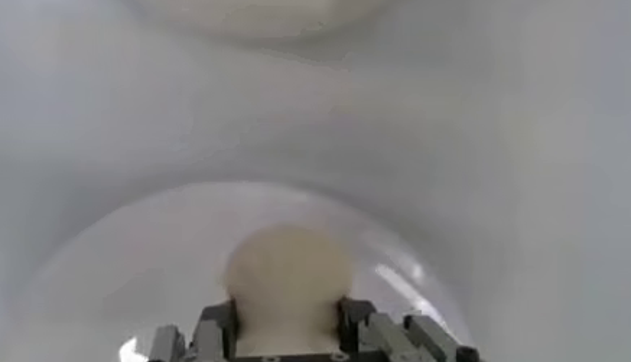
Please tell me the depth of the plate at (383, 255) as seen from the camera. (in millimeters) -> ~320 mm
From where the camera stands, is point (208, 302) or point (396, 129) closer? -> Point (208, 302)
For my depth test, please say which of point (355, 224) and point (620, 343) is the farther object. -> Point (620, 343)
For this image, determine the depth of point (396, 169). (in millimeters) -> ~352 mm
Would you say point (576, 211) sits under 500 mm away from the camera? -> Yes
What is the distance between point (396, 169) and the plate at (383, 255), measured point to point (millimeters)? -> ~67 mm
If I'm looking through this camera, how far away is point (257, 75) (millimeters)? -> ~338 mm
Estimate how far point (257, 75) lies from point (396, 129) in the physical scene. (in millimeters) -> ~107 mm
